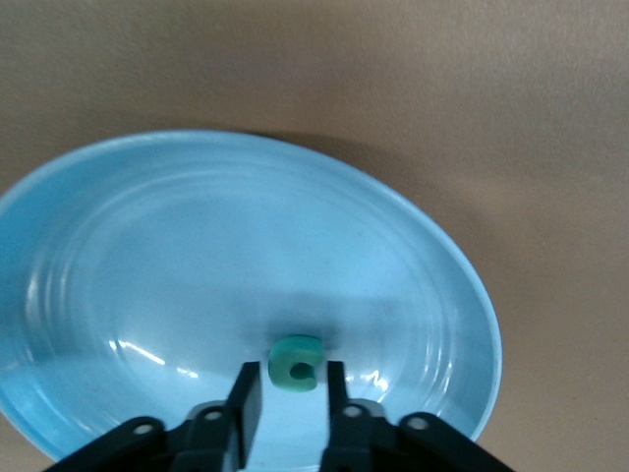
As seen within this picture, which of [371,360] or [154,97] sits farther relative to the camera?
[371,360]

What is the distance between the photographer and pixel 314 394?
0.177 m

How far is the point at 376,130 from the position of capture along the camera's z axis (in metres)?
0.121

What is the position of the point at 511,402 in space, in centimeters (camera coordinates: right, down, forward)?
(9.2, 7.7, 17.9)

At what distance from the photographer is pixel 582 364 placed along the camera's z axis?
0.544 ft

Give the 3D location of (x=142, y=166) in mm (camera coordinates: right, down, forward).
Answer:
(-54, -23, 117)

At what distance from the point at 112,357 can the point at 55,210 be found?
75 mm

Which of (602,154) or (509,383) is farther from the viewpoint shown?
(509,383)

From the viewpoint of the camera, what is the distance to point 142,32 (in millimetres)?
110

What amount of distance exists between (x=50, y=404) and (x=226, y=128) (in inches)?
5.74

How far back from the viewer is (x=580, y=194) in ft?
0.421

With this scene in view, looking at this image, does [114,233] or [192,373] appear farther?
[192,373]

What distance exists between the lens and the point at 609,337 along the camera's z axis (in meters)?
0.158

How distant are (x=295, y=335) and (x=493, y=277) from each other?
82mm

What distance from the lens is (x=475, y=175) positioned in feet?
0.416

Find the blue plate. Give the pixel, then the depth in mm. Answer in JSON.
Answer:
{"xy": [148, 285], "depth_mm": 147}

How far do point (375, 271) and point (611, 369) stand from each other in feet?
0.396

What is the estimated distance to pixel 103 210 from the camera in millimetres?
127
